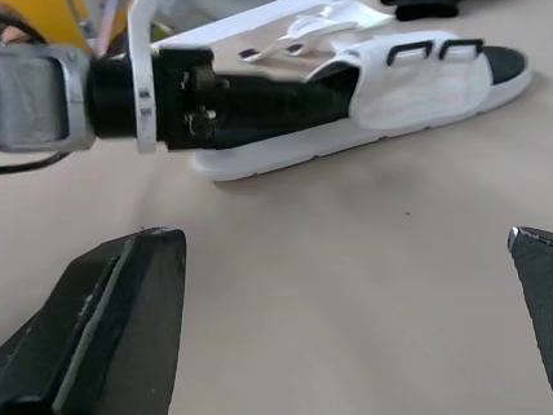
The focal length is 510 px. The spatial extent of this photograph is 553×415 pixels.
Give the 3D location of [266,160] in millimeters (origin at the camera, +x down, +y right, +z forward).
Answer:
(-32, -6, 347)

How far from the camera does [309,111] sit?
1.045 ft

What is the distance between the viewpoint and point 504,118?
0.338 m

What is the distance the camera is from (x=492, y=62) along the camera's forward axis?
366 millimetres

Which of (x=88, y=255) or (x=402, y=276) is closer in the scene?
(x=88, y=255)

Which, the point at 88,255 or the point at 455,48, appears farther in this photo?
the point at 455,48

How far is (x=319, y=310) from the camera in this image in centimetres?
23.6

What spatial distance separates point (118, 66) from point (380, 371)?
0.215m

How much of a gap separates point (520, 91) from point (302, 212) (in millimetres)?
191

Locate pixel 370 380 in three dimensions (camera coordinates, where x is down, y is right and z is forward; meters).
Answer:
(0.067, 0.036, 0.196)

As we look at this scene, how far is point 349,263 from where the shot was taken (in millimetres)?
257

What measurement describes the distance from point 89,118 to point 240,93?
0.088m

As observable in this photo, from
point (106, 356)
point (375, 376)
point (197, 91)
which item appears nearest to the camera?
point (106, 356)

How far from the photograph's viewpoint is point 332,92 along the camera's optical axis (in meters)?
0.324

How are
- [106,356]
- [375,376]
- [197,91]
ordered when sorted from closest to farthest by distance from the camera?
[106,356]
[375,376]
[197,91]

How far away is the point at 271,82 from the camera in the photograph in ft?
0.993

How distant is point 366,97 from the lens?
331 millimetres

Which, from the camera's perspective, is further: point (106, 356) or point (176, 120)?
point (176, 120)

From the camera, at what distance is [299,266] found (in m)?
0.265

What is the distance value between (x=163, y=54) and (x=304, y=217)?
12.3 cm

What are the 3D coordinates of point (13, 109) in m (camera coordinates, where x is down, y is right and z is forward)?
(-0.053, -0.141, 0.277)

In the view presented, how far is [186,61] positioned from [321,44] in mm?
275

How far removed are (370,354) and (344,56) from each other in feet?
0.638
